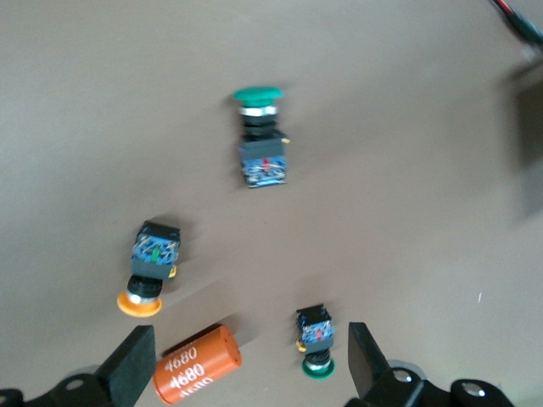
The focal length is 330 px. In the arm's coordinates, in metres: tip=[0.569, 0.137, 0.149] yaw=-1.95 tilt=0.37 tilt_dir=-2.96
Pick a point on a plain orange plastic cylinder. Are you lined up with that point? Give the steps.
Plain orange plastic cylinder: at (197, 365)
Going straight down, the gripper lands at: (228, 211)
Offset right in the image ≈ -0.044 m
Offset up in the image ≈ -0.144 m
Image right, in the arm's axes = (cos(yaw), sin(yaw)) = (cos(-1.95), sin(-1.95)) = (-0.370, -0.929)
Image up, in the arm's axes = (-sin(yaw), cos(yaw)) = (0.929, -0.370)
Move = offset right * image right + offset up * image up = -0.044 * (-0.370, -0.929) + (-0.144) * (0.929, -0.370) = (-0.117, 0.094) m
Goal = tip + move = (0.569, 0.137) + (-0.117, 0.094) = (0.452, 0.231) m
Length of the move = sqrt((-0.117)^2 + 0.094^2) = 0.150 m
Lined up (within 0.02 m)? 0.150 >= 0.02, so no
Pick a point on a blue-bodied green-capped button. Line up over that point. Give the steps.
Blue-bodied green-capped button: at (257, 97)
Going straight down, the gripper lands at: (228, 211)
Offset right in the image ≈ 0.028 m
Offset up in the image ≈ 0.102 m
Image right, in the arm's axes = (cos(yaw), sin(yaw)) = (cos(-1.95), sin(-1.95)) = (-0.370, -0.929)
Image up, in the arm's axes = (-sin(yaw), cos(yaw)) = (0.929, -0.370)
Move = offset right * image right + offset up * image up = 0.028 * (-0.370, -0.929) + 0.102 * (0.929, -0.370) = (0.084, -0.064) m
Goal = tip + move = (0.569, 0.137) + (0.084, -0.064) = (0.653, 0.073) m
Length of the move = sqrt(0.084^2 + (-0.064)^2) = 0.106 m
Lined up before the move (within 0.02 m)? 0.106 >= 0.02, so no
